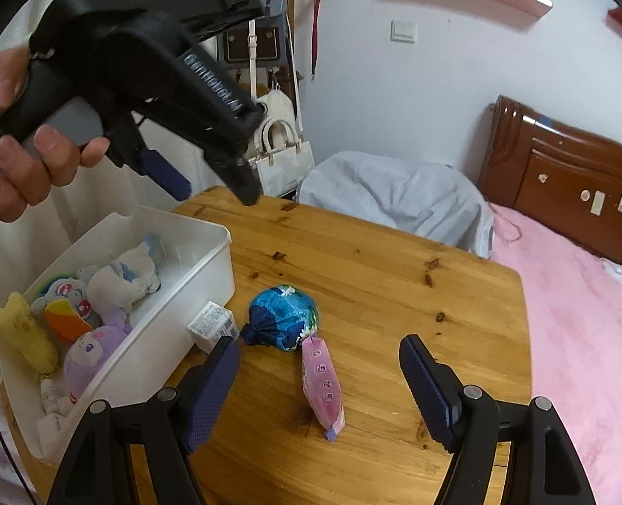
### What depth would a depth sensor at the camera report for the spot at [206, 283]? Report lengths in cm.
25.0 cm

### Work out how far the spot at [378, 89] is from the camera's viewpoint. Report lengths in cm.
81.0 cm

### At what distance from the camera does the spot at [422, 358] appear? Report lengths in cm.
8.9 cm

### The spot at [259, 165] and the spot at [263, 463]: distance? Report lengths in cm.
66.1 cm

